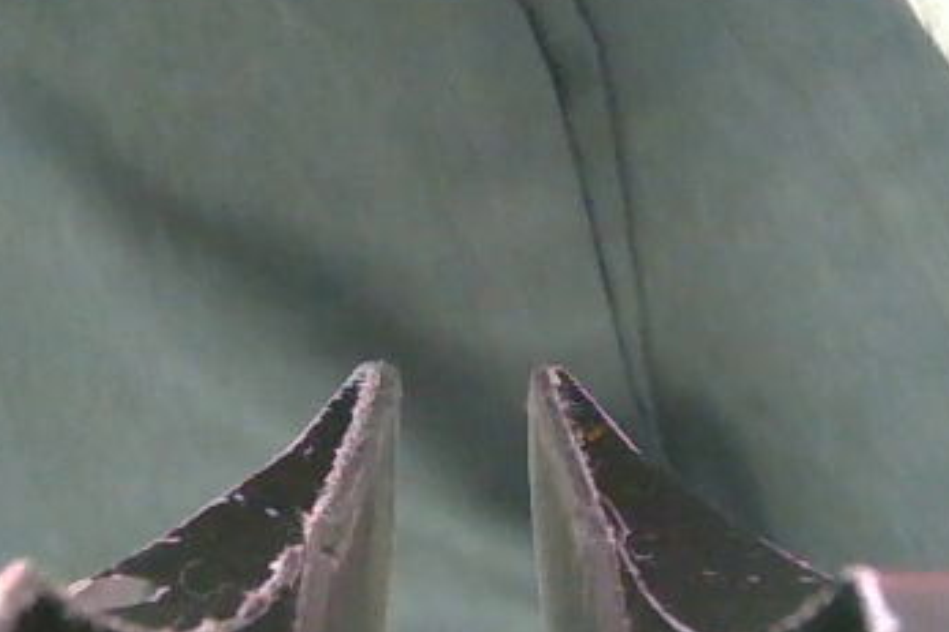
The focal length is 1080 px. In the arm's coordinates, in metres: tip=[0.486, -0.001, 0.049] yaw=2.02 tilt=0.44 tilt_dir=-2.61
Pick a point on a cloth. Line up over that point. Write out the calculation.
Cloth: pixel (228, 45)
Where the gripper would land: (471, 278)
Gap right in the image ≈ -0.037 m
Gap up in the image ≈ 0.040 m
Image right, in the arm's axes = (cos(yaw), sin(yaw)) = (cos(2.02), sin(2.02)) = (-0.434, 0.901)
Image up, in the arm's axes = (-sin(yaw), cos(yaw)) = (-0.901, -0.434)
Move = gap right · image right + gap up · image up = -0.037 · (-0.434, 0.901) + 0.040 · (-0.901, -0.434) = (-0.020, -0.051) m
Target = tip + move = (0.486, -0.001) + (-0.020, -0.051) = (0.466, -0.052) m
Length of the move = √((-0.020)² + (-0.051)²) = 0.055 m
Lined up already (within 0.02 m)? 0.055 ≥ 0.02, so no
